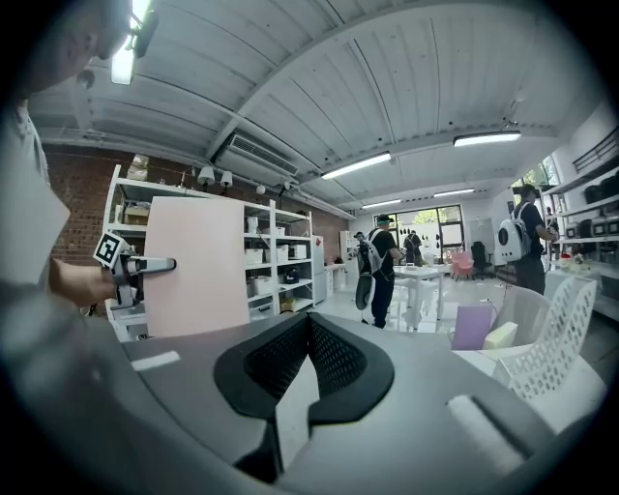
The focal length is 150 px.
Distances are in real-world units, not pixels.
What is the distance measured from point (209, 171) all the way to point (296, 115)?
133.8cm

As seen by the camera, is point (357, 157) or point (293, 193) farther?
point (293, 193)

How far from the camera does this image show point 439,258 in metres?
3.89

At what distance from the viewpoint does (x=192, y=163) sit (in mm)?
1791

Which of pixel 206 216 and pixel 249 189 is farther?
pixel 249 189

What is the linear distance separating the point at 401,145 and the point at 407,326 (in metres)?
2.88

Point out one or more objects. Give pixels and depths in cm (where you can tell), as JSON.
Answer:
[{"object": "file holder", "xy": [560, 334]}, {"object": "folder", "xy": [197, 267], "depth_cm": 27.5}]

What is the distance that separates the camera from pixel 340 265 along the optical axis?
413.6cm

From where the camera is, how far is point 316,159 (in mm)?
2630

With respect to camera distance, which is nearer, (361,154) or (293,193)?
(361,154)

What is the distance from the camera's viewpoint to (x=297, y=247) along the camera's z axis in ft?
8.65

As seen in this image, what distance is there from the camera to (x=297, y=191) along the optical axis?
330.8 cm

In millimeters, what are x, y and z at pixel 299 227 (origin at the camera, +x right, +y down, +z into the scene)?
(-269, -312, 3223)

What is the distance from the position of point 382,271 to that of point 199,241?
187.5 cm

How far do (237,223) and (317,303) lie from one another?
9.976ft

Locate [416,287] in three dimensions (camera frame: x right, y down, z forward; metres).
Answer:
(1.394, 0.612, 1.661)

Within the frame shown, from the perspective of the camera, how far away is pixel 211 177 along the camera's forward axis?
1.50 metres

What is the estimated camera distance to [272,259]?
2104mm
